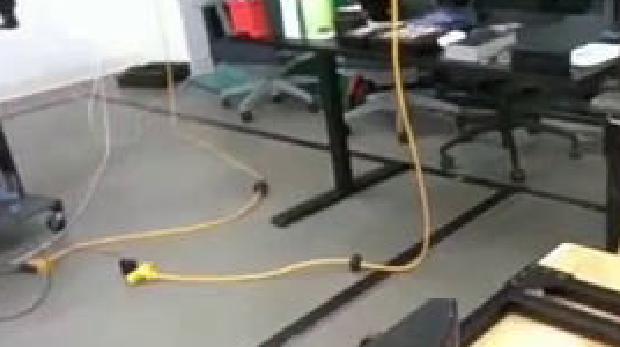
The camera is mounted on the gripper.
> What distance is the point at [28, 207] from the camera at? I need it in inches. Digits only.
140.4
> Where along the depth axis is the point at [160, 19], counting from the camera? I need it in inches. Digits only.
221.3
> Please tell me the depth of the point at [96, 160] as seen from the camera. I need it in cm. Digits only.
452.1
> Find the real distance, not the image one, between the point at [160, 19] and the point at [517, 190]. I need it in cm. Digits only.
320.3
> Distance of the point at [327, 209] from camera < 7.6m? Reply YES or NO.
YES.
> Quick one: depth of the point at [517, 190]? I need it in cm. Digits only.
334.2
